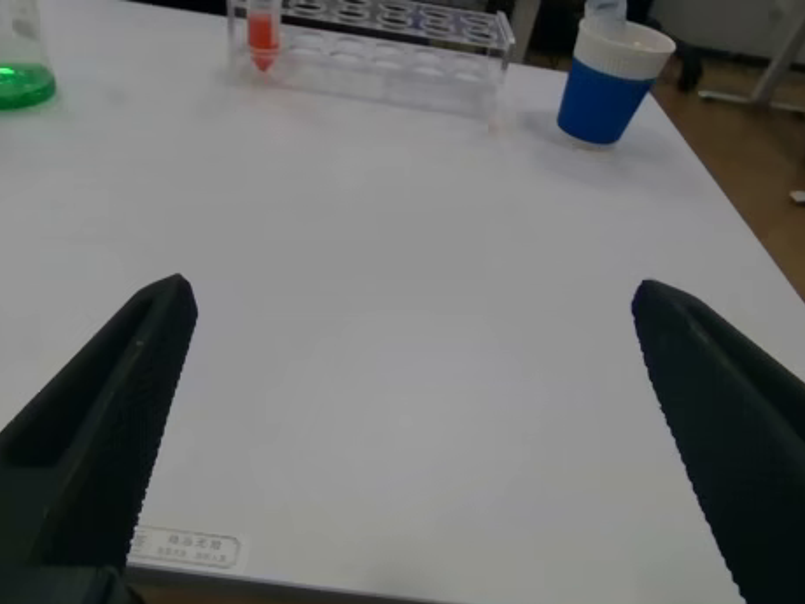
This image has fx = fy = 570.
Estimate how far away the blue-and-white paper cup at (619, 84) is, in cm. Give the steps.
Real size: about 6.2 cm
Endpoints: (571, 73), (646, 91)
Size in the image = sqrt((646 - 571)^2 + (91 - 73)^2) = 77 px
Distance from the camera = focal length * real size / size in the image = 570 * 6.2 / 77 = 45.9 cm
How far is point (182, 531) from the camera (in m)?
0.219
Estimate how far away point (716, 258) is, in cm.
40.7
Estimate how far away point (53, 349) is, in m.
0.273
